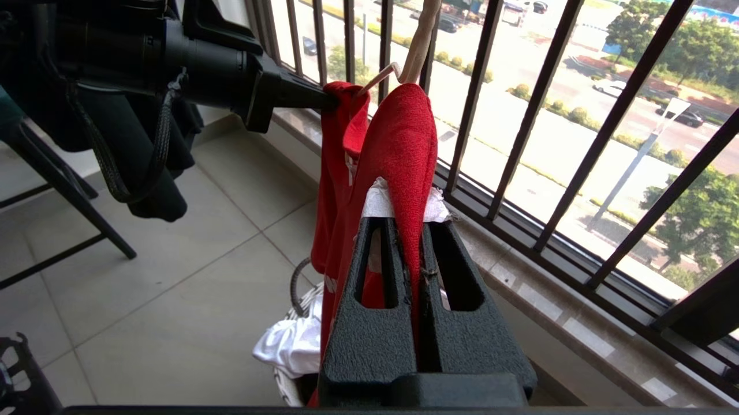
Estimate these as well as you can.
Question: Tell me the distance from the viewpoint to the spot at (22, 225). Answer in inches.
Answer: Around 51.4 inches.

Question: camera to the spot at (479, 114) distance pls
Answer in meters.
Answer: Somewhere near 0.833 meters.

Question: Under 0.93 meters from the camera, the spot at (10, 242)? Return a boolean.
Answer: False

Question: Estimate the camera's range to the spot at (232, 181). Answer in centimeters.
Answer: Around 147.6 centimeters.

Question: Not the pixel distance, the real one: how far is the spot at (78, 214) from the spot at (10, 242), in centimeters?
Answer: Looks like 20.8 centimeters.

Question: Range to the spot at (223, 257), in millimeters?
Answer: Estimated at 1230 millimeters.

